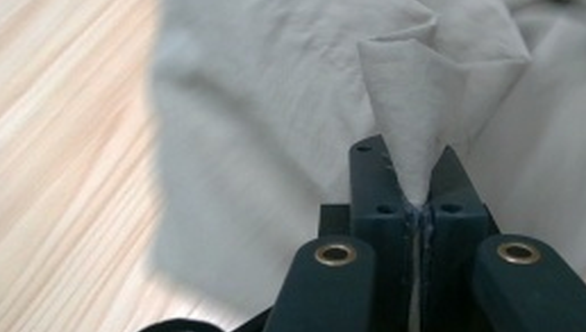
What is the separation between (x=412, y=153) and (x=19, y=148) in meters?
0.174

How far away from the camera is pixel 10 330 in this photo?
0.169 meters

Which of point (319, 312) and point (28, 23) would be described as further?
point (28, 23)

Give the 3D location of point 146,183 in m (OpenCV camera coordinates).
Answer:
(-0.049, 0.006, 0.175)

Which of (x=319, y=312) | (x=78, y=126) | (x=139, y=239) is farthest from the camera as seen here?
(x=78, y=126)

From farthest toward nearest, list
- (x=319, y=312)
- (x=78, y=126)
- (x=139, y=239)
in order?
(x=78, y=126) → (x=139, y=239) → (x=319, y=312)

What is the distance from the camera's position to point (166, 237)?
15.9cm

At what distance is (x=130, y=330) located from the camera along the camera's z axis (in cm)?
15.0

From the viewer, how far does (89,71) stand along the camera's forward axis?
0.710 feet

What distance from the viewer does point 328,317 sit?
0.207 ft

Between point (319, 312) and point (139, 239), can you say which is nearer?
point (319, 312)

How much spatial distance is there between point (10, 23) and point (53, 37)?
35mm

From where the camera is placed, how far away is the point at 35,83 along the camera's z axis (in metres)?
0.228

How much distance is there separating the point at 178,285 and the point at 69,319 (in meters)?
0.042

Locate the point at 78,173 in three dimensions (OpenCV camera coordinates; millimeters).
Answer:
(-77, 3, 191)

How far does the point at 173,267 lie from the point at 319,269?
0.088 metres

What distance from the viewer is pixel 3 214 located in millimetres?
197

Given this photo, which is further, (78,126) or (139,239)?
(78,126)

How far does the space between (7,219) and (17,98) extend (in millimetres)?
60

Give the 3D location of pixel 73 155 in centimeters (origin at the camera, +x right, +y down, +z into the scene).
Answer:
(-8.0, -0.3, 19.6)

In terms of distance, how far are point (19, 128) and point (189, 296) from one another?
122 millimetres

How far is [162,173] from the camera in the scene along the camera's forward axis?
6.86 inches

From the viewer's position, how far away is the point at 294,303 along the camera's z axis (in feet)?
0.218
